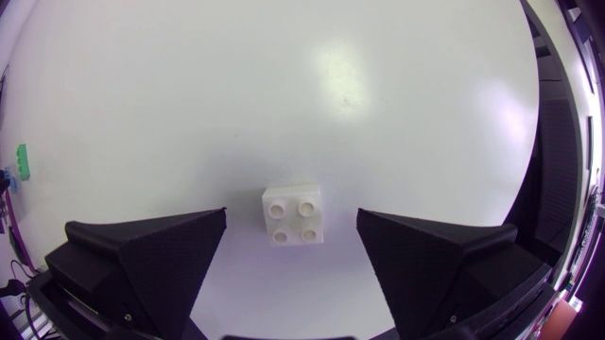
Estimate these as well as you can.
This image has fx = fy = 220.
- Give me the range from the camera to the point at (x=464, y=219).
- 0.130 meters
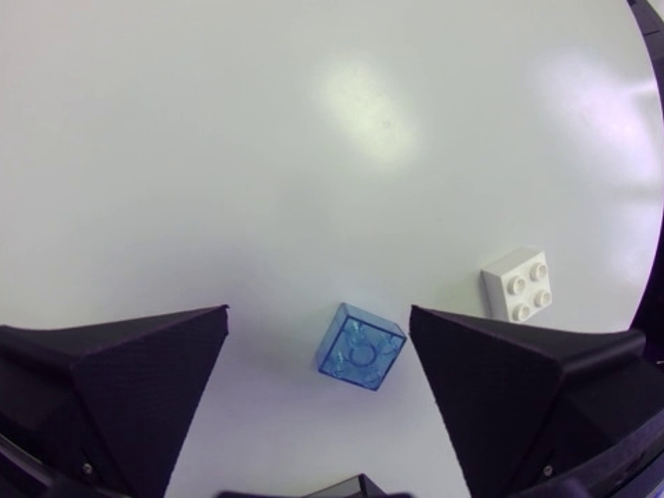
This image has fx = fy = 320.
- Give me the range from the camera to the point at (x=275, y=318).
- 0.150 meters
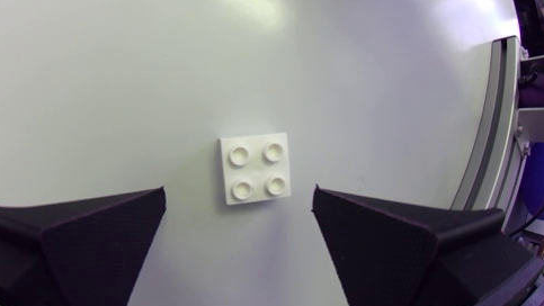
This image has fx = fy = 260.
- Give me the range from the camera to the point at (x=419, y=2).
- 0.159 meters
